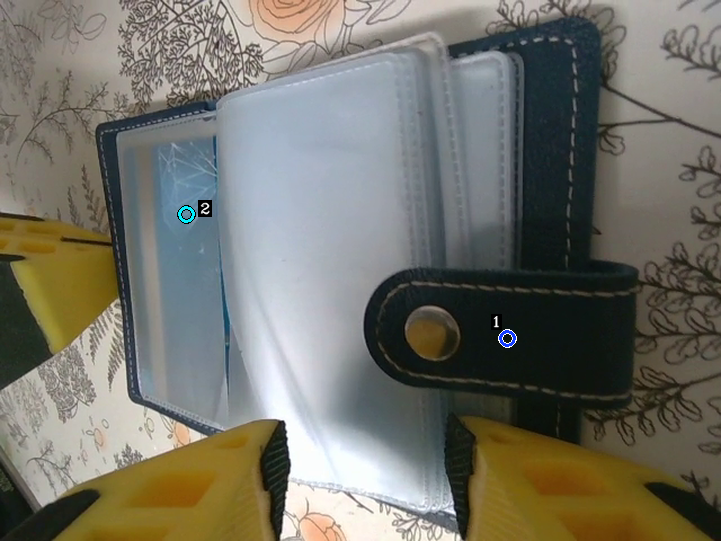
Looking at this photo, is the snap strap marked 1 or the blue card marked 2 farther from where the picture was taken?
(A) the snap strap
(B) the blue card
(B) the blue card
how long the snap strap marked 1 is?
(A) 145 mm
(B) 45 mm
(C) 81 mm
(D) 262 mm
(B) 45 mm
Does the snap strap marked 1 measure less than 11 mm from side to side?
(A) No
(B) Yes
(A) No
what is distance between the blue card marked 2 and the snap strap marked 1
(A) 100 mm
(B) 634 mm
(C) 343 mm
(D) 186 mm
(A) 100 mm
